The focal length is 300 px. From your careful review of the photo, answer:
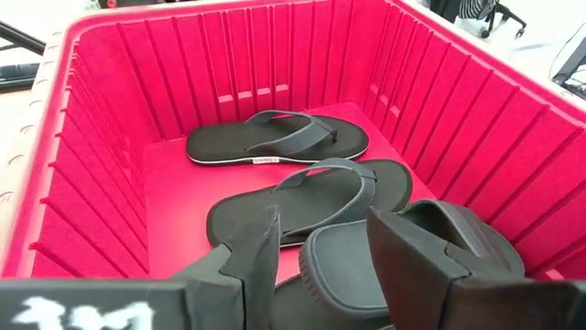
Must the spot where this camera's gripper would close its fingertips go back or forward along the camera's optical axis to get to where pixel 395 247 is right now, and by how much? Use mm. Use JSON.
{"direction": "back", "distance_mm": 28}

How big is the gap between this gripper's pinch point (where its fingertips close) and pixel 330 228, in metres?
0.153

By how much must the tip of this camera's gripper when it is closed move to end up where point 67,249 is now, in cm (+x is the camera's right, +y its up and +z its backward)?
(-15.8, -3.5, -8.1)

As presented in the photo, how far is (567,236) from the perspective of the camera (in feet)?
0.898

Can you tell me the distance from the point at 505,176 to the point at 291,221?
0.245 metres

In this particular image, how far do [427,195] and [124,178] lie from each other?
0.402m

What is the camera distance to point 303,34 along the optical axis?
45.4 cm

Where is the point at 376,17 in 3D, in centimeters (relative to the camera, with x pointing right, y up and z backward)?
(12.6, 22.8, -45.2)

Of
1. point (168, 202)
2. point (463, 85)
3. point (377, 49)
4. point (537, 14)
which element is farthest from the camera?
point (537, 14)

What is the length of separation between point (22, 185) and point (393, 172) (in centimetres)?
39.6

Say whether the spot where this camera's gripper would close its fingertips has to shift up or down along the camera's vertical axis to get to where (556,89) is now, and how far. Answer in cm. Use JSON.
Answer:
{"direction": "up", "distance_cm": 8.9}

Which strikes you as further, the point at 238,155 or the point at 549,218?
the point at 238,155

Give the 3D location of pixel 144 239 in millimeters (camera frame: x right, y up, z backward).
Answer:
(-181, -88, -356)

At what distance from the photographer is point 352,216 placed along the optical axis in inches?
13.79

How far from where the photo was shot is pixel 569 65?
7.070ft

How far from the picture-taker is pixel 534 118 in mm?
277

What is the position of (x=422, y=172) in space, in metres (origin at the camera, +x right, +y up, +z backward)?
(0.191, -0.009, -0.442)

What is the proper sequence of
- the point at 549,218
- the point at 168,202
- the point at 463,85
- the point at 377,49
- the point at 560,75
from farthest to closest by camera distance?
1. the point at 560,75
2. the point at 377,49
3. the point at 168,202
4. the point at 463,85
5. the point at 549,218

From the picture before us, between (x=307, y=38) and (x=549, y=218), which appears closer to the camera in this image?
(x=549, y=218)

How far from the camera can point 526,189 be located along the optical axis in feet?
0.980

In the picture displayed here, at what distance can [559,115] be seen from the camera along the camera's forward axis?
256 millimetres

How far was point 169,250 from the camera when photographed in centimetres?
36.2

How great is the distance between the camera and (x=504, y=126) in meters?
0.305

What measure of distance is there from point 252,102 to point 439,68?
28.5 centimetres

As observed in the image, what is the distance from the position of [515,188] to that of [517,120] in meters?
0.072

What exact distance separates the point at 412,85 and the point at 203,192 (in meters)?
0.334

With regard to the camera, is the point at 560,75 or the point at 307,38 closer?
the point at 307,38
